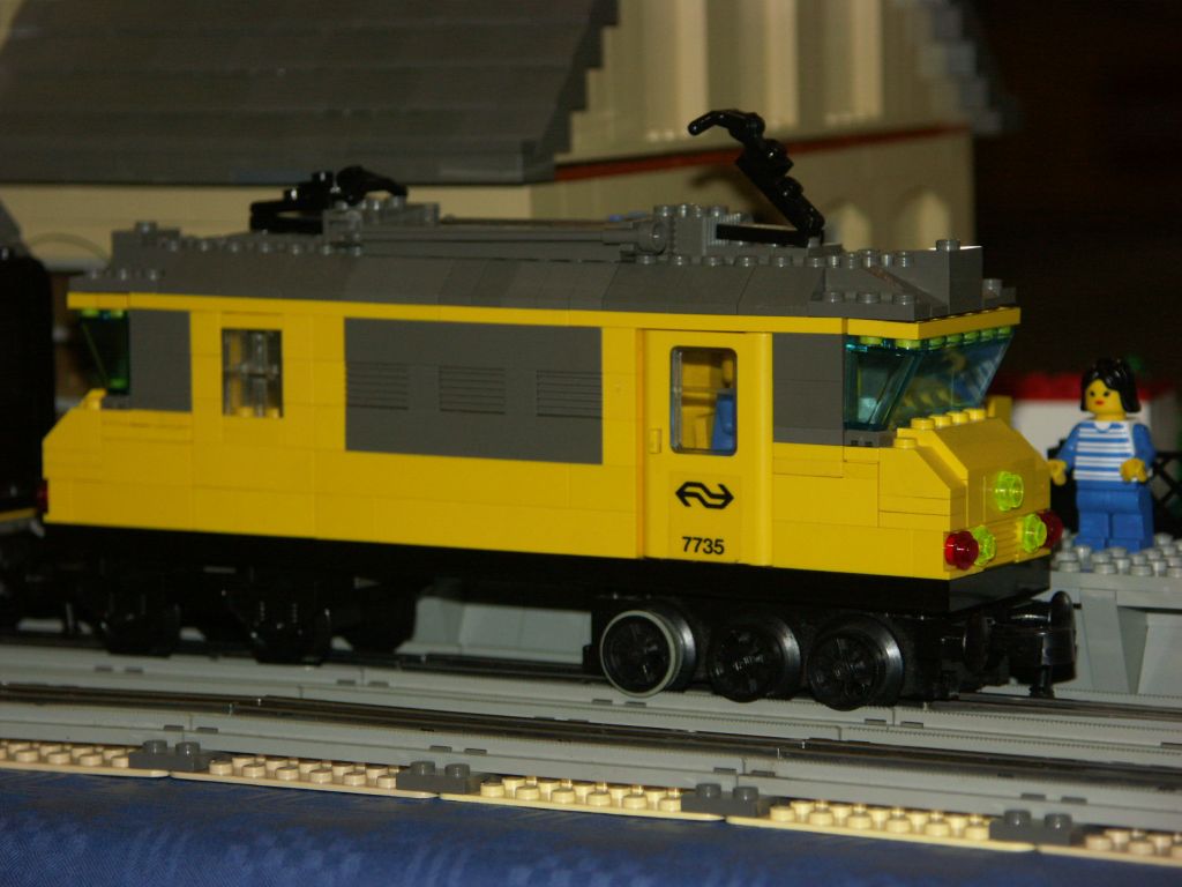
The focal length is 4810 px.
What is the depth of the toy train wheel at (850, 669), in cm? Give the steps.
Edges: (807, 663), (906, 663)
Physical size ~ 2.0 cm
Apparent size = 906 - 807 = 99 px
Distance from the camera = focal length * physical size / apparent size = 4810 * 2.0 / 99 = 97.2 cm
